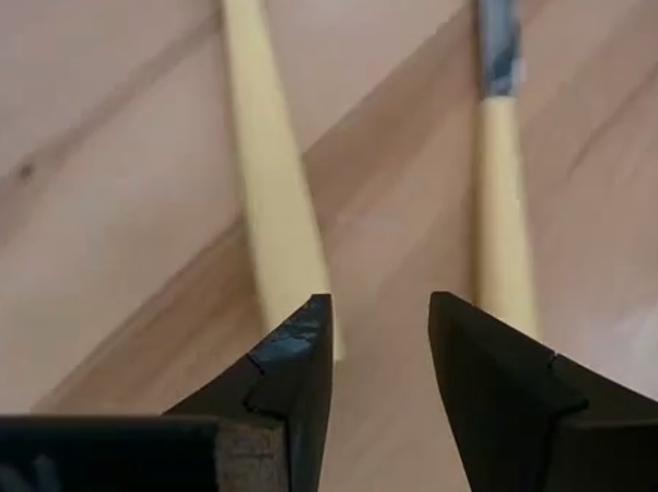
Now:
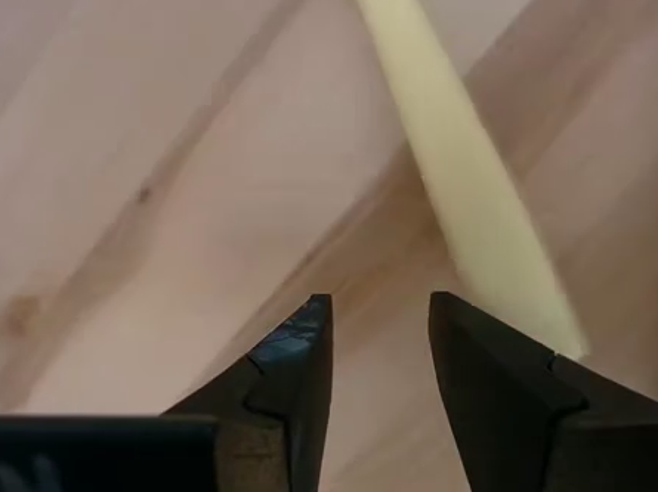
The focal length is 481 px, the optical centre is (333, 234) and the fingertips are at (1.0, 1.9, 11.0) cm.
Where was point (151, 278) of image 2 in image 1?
[18, 266]
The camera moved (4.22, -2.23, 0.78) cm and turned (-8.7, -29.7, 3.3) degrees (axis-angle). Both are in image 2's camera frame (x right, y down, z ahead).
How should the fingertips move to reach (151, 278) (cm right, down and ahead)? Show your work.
Same point in image 1: (18, 266)
Lens distortion: small
With the camera's turn undone = (18, 266) rotated by (8.7, 29.7, -3.3) degrees = (304, 201)
Disparity in x = 304 - 151 = 153 px
Pixels from centre = 304 - 333 = -29 px
Depth = (focal length * move right - pixels from centre * move ahead) / disparity = (481 * 4.22 - (-29) * 0.78) / 153 = (2029.82 - (-22.62)) / 153 = 2052.44 / 153 = 13.4 cm
Right of the camera = (x - centre x) * depth / focal length = (151 - 333) * 13.4 / 481 = -5.1 cm
Down from the camera = (y - centre y) * depth / focal length = (278 - 234) * 13.4 / 481 = 1.2 cm
From the fingertips = (right, down, depth) - fingertips = (-5.1, 1.2, 13.4) - (1.0, 1.9, 11.0) = (-6.1, -0.7, 2.4) cm
Between the fingers? no
